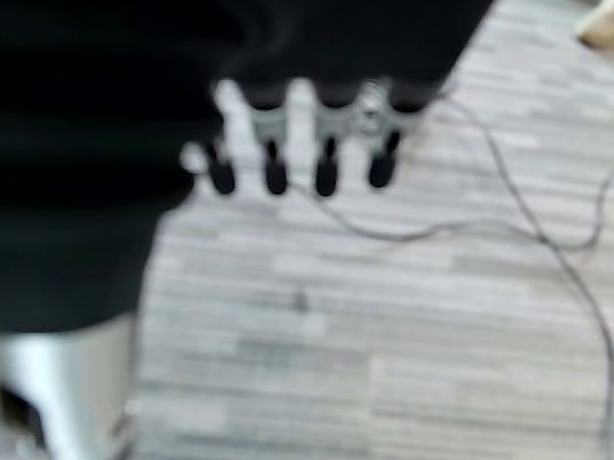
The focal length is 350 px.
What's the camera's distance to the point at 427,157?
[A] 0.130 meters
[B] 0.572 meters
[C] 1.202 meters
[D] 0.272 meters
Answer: [B]
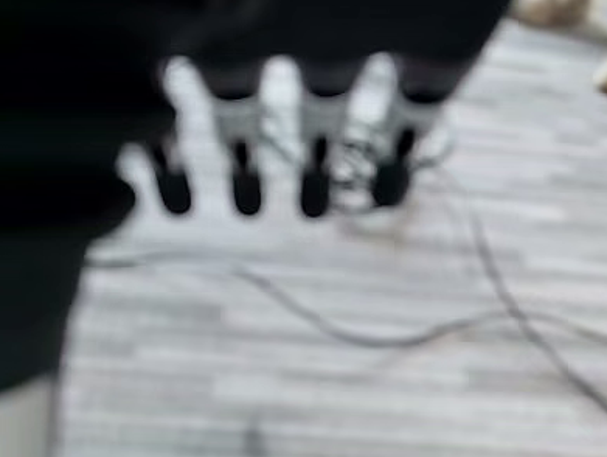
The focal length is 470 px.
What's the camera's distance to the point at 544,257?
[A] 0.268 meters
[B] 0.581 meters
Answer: [B]
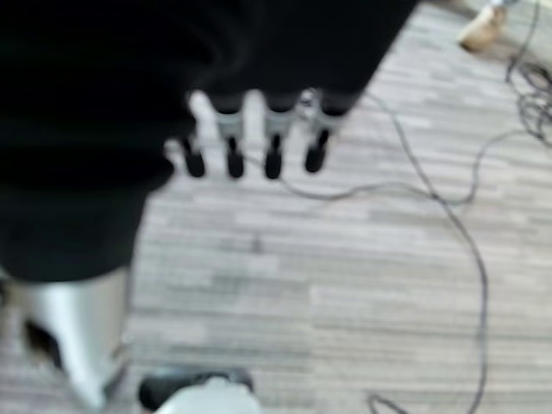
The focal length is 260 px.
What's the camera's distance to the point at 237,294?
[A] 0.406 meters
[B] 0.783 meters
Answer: [A]
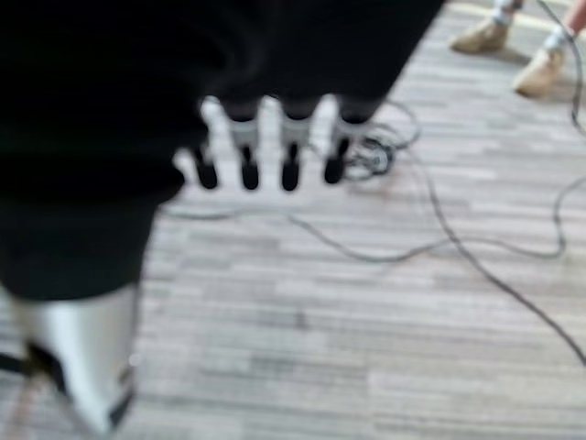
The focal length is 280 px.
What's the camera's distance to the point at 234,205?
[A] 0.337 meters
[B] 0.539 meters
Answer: [B]
